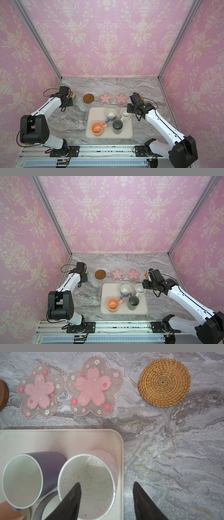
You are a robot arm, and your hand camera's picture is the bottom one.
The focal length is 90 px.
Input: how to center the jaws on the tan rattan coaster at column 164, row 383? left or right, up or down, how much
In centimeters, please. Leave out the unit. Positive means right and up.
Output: [13.5, 8.7]
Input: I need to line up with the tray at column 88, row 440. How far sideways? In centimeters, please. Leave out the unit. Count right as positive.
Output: -4.1
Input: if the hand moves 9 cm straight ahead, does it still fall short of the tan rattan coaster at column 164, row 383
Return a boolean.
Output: True
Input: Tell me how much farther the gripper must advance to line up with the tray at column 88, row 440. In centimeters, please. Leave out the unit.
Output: 14.4
